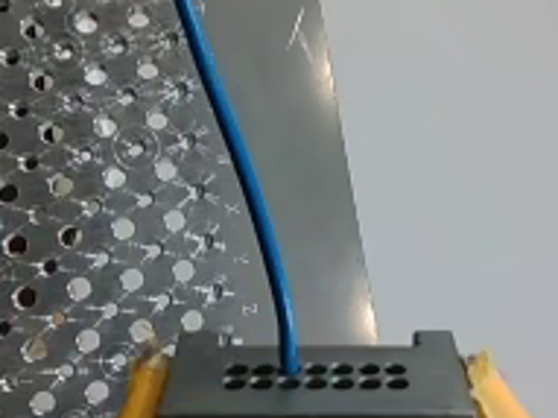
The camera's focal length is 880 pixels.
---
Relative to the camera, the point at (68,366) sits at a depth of 33.0 cm.
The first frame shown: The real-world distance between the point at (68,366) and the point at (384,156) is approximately 15.4 cm.
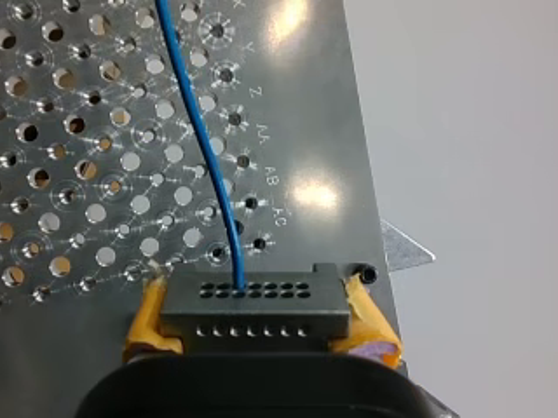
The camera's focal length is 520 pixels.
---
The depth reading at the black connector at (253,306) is 11.9 cm.
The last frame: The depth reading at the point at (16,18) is 22.0 cm.
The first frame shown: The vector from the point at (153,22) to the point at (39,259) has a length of 10.1 cm.
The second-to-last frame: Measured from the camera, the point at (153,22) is 34.7 cm away.
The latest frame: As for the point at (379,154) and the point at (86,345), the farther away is the point at (379,154).
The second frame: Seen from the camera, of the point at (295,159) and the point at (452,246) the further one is the point at (452,246).
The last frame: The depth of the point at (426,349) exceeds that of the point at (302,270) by 4.8 cm.
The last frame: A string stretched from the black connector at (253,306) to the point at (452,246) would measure 20.7 cm.
